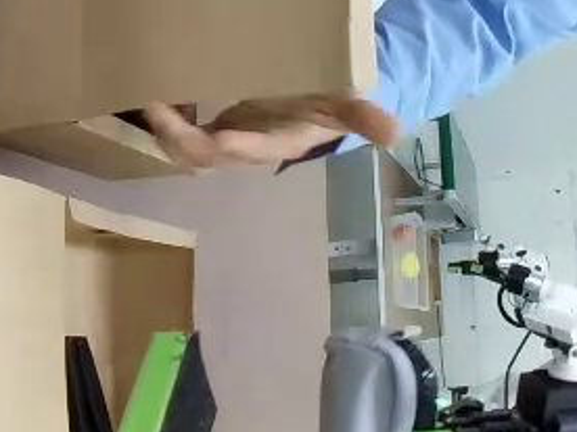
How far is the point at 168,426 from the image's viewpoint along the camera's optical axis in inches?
4.61

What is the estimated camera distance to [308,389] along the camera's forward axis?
1117mm

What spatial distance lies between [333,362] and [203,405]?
49.5 cm

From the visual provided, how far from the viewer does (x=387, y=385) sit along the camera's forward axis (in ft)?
1.978

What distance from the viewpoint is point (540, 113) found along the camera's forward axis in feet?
11.512

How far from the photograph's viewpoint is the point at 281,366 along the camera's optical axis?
1.015 meters

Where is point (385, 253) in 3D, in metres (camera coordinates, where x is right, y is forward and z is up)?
(0.274, 2.144, -0.109)

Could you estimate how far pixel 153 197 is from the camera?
0.726m

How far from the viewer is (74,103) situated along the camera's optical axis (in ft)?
1.523

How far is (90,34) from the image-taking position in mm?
459

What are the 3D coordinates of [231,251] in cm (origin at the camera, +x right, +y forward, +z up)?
(-6.9, 89.6, -4.2)

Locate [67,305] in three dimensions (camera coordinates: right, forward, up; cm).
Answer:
(-17.6, 58.5, -7.3)

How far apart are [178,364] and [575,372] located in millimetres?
590

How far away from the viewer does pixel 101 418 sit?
585 millimetres
